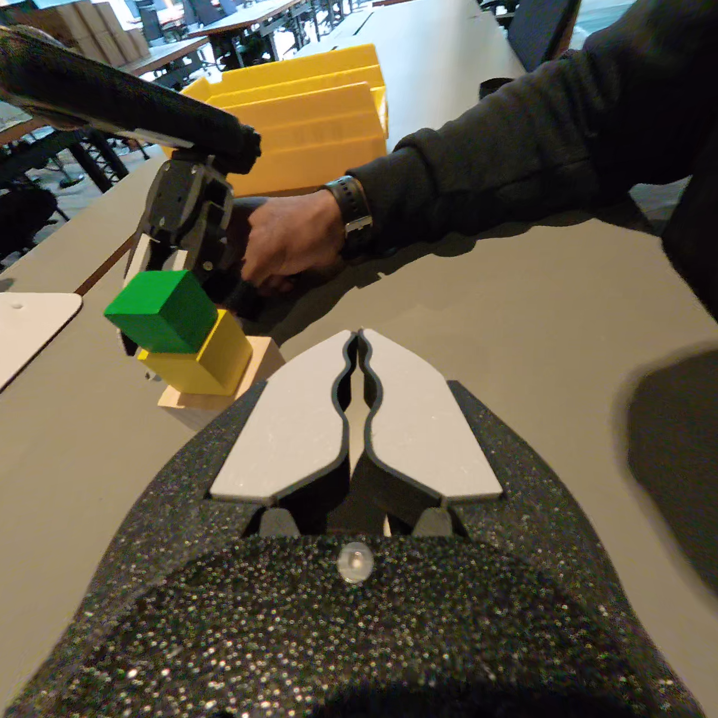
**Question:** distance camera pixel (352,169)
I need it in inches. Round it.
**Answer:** 10 inches

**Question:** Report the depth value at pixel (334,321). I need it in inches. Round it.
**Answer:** 10 inches

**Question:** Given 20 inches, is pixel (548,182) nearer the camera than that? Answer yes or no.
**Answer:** yes

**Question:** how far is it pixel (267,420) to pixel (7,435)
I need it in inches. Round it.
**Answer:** 12 inches

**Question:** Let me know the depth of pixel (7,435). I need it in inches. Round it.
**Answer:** 9 inches

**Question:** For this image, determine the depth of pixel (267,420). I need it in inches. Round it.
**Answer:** 3 inches

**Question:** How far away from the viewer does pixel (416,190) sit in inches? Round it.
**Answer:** 10 inches

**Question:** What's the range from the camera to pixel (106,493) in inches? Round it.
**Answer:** 8 inches

